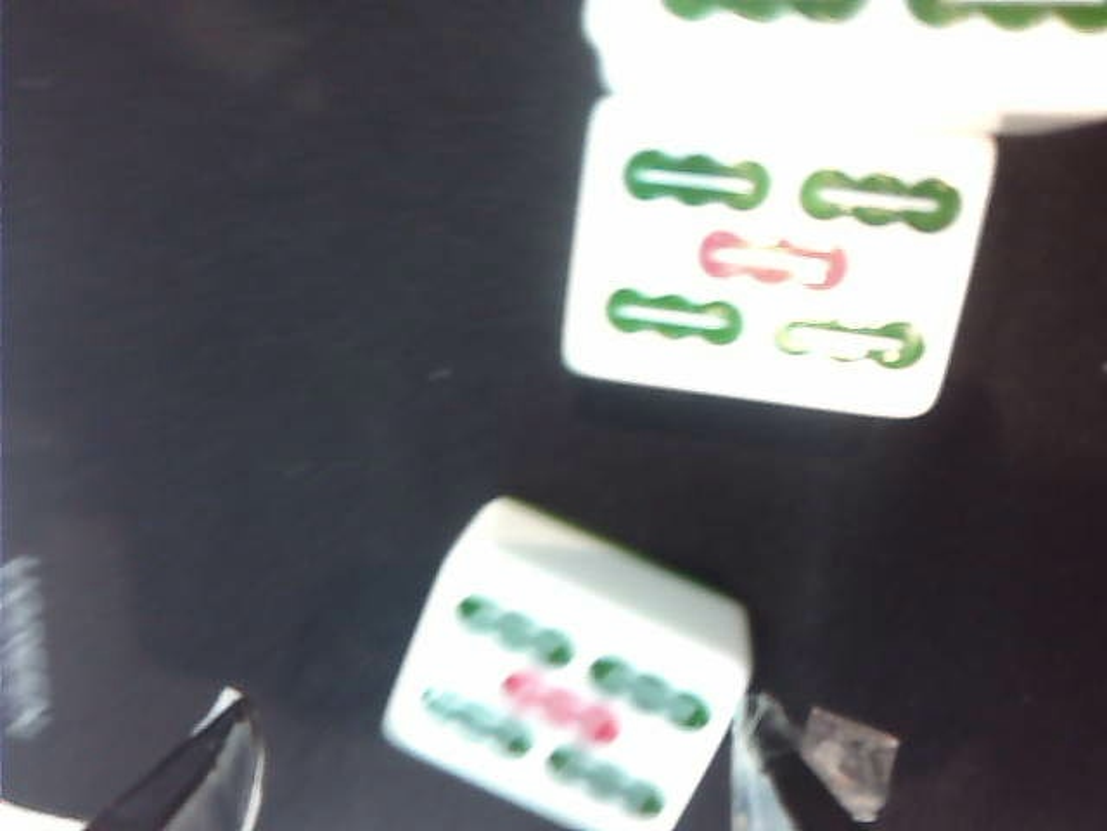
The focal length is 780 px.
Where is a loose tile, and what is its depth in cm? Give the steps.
Position in the image: (568, 681)
Edges: (424, 608), (718, 747)
Size in the image = sqrt((718 - 424)**2 + (747 - 608)**2) = 325 px
Physical size ~ 4.5 cm
Distance from the camera = focal length * physical size / size in the image = 780 * 4.5 / 325 = 10.8 cm
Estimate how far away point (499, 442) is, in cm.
12.5
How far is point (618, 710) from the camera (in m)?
0.109
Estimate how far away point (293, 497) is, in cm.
13.4
